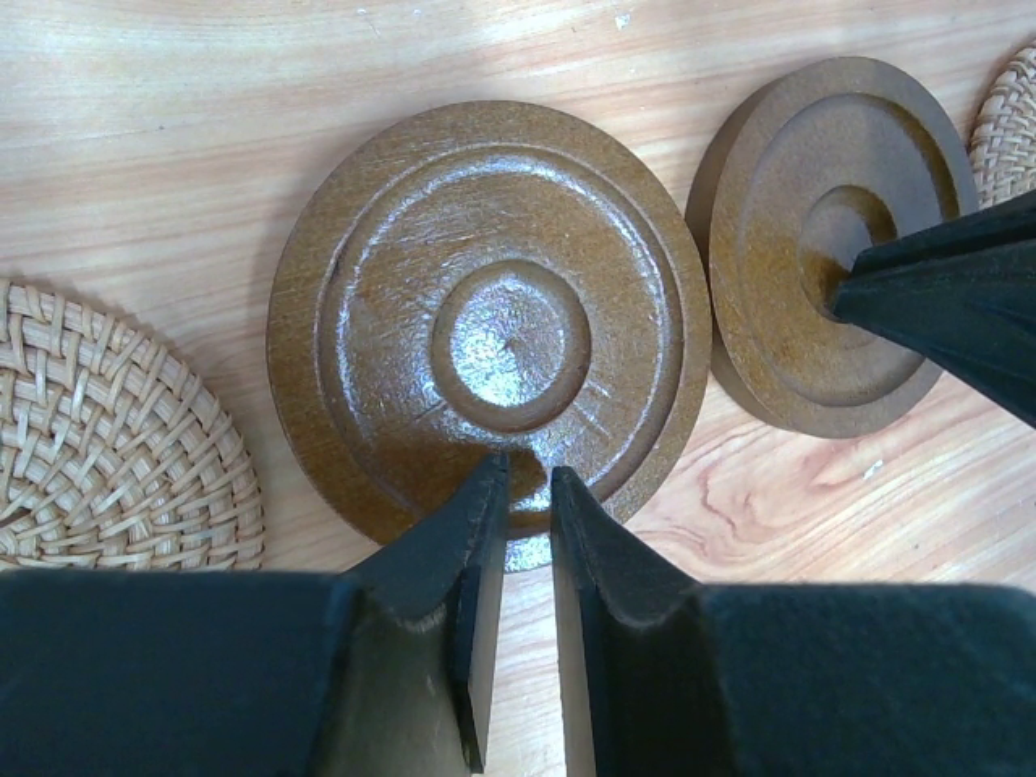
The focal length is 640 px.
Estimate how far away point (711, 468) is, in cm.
18.8
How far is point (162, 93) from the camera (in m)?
0.123
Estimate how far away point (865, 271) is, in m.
0.185
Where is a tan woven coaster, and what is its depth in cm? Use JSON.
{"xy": [127, 473], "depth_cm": 12.4}
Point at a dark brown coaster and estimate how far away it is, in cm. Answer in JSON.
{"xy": [491, 282], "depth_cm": 14.7}
